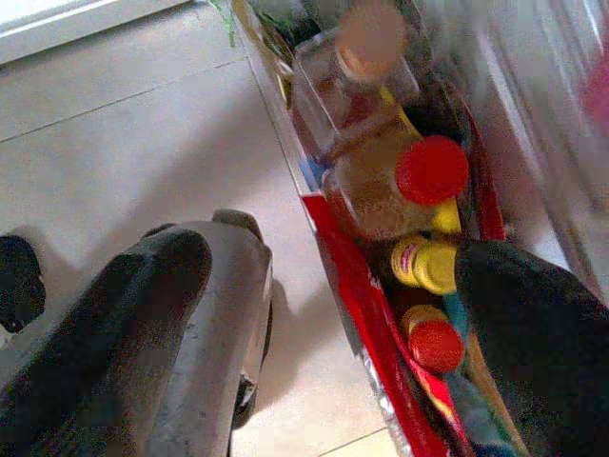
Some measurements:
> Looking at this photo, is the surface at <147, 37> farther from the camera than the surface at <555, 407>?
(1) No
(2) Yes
(2) Yes
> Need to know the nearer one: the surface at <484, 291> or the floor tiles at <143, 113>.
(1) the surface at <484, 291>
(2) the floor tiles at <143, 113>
(1) the surface at <484, 291>
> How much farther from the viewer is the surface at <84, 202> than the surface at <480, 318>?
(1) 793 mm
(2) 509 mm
(2) 509 mm
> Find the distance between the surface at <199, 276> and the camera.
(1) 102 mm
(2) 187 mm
(1) 102 mm
